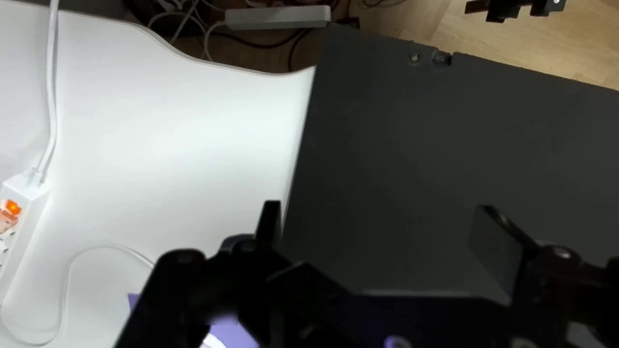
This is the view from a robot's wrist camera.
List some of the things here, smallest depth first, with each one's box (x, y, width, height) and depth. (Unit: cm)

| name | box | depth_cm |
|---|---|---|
| white cable | [7, 242, 147, 105] | 61.1 |
| white power strip | [224, 5, 107, 25] | 107.2 |
| black plastic part | [336, 17, 25, 12] | 115.3 |

